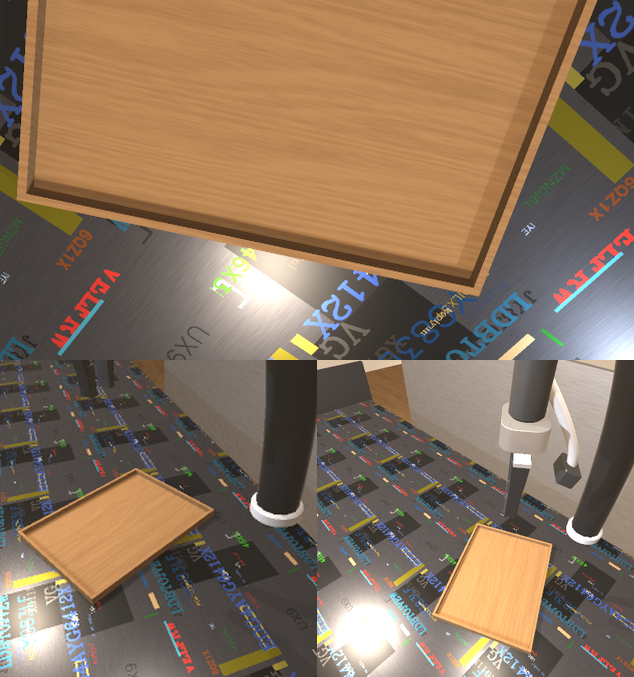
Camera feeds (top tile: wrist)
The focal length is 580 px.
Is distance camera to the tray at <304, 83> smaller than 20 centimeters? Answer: no
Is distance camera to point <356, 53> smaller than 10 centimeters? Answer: no
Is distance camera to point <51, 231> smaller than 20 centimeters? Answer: no
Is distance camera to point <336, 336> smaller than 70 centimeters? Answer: yes
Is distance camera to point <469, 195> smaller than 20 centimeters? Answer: no
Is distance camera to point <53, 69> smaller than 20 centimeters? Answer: no
